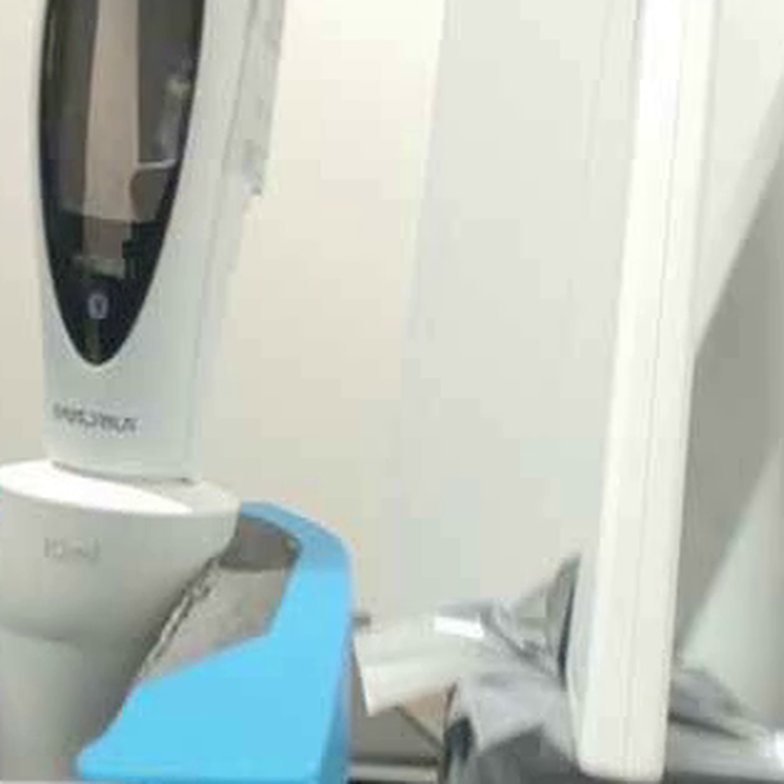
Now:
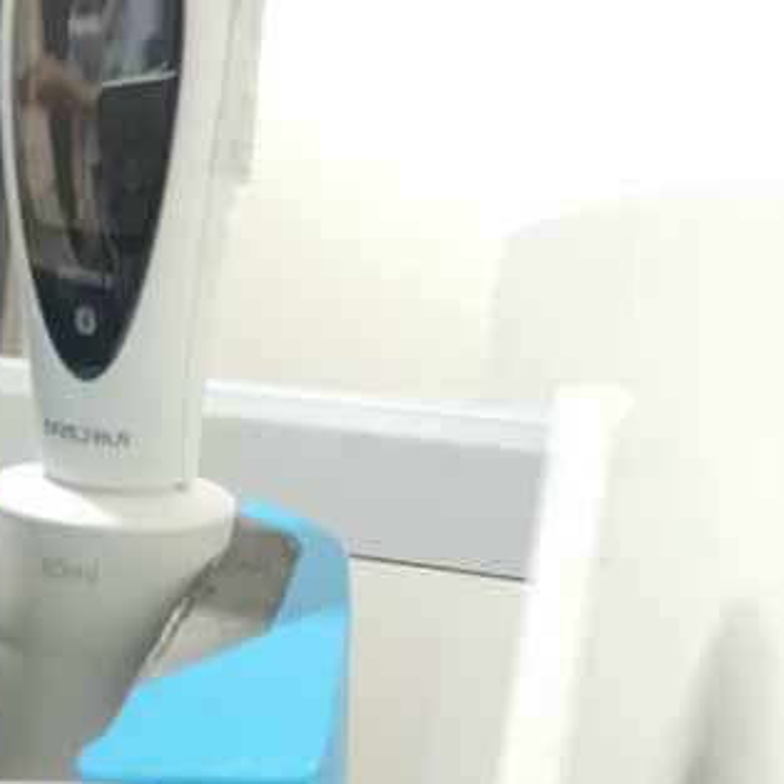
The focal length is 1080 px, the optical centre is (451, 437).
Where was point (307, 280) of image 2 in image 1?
hidden
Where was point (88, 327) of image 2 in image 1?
moved
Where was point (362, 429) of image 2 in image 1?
out of view
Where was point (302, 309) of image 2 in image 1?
hidden
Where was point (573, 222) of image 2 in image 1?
out of view
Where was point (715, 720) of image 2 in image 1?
out of view
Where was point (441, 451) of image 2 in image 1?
out of view
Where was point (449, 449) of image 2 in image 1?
out of view
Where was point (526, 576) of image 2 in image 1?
out of view
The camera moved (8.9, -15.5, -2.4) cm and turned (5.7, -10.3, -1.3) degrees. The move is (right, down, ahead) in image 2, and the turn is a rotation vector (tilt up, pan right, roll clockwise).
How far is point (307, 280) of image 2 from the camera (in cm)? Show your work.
In image 1: hidden, so can't triangulate
Depth by eye ≈ 119.6 cm
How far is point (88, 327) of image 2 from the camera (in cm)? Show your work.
In image 1: it moved, so can't triangulate
Depth by eye ≈ 11.2 cm
